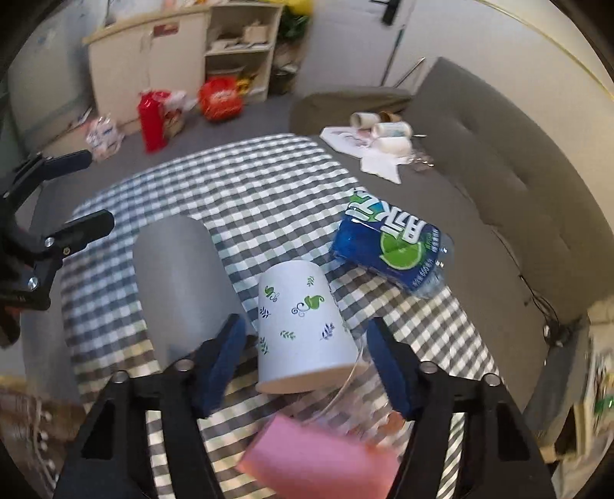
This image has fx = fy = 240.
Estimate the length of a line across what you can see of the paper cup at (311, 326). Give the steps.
Real size ≈ 5.3 cm
Endpoints: (258, 326), (346, 327)
Apparent size = √((346 − 258)² + (327 − 326)²) = 88 px
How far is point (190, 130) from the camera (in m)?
1.133
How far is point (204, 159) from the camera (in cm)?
27.2
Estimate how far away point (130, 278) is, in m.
0.175
